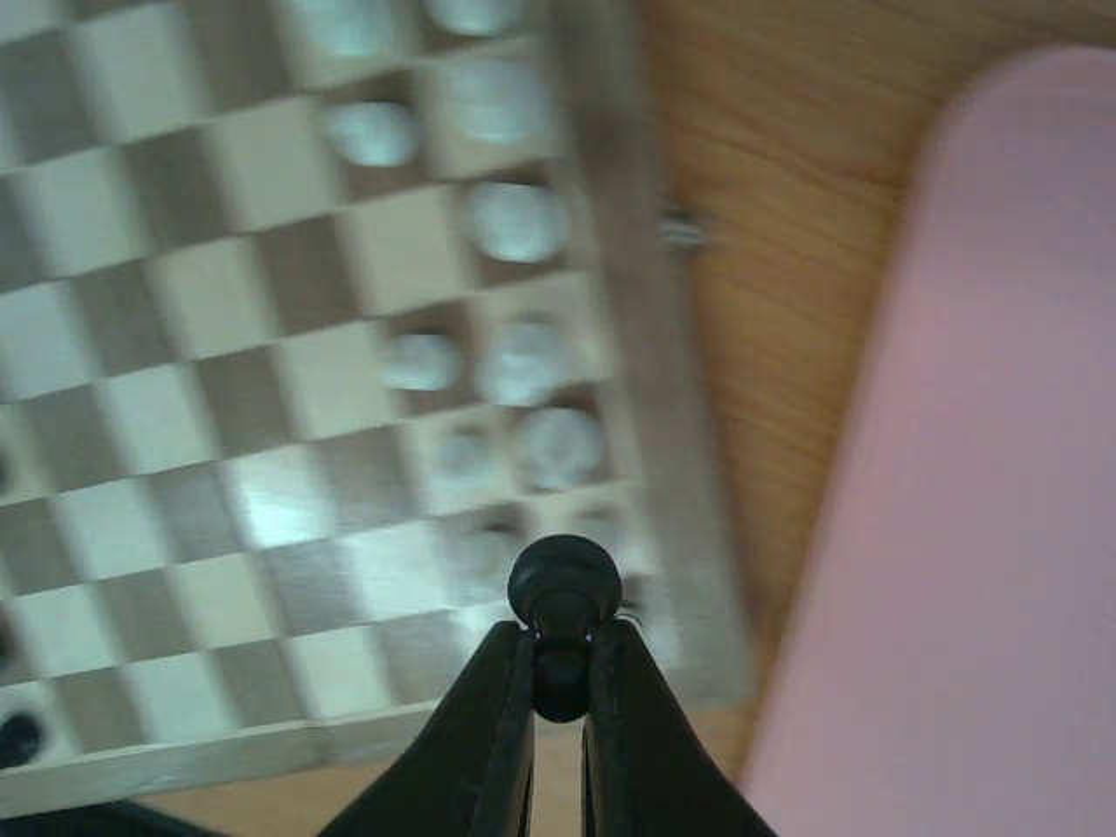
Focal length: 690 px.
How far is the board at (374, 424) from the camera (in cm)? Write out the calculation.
True size: about 21.5 cm
Opposite edges: (374, 53), (374, 757)
Size in pixels = 757 - 53 = 704 px
Depth = focal length * true size / size in pixels = 690 * 21.5 / 704 = 21.1 cm
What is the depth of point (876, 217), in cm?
20.0
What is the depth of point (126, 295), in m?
0.195
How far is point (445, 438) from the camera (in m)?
0.199
